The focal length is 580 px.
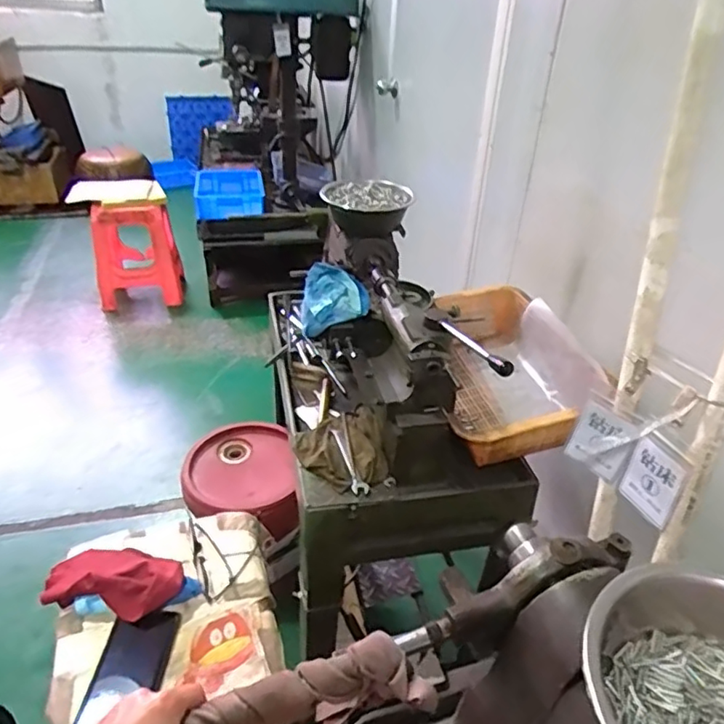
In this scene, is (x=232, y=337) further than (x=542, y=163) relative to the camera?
Yes

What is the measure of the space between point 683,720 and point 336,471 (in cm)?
58.2

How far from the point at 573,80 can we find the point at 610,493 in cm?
91.5

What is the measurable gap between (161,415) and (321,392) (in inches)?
48.72

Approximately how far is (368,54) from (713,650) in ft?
8.617

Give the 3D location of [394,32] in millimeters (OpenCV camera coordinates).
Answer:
(119, -1217, 2132)

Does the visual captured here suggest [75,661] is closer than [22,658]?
Yes

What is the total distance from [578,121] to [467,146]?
3.584 ft

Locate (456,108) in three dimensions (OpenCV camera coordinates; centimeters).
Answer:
(35.2, -94.0, 214.2)

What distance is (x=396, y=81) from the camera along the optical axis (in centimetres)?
217.3

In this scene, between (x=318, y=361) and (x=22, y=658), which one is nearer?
(x=318, y=361)

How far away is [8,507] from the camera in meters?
1.757

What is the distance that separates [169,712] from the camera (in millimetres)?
400

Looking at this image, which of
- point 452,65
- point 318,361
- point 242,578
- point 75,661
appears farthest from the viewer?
point 452,65

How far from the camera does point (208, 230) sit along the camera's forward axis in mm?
2712

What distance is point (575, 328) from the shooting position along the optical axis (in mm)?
1268

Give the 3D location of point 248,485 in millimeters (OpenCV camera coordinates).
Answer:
(-274, 297, 1392)

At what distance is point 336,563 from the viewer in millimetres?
917

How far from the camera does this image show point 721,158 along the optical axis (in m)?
0.856

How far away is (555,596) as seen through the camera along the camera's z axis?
457 mm

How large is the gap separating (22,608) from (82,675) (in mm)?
1008

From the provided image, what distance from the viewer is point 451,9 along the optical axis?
1.878 m

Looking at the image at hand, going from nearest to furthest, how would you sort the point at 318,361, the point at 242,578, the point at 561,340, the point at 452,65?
the point at 242,578 → the point at 561,340 → the point at 318,361 → the point at 452,65
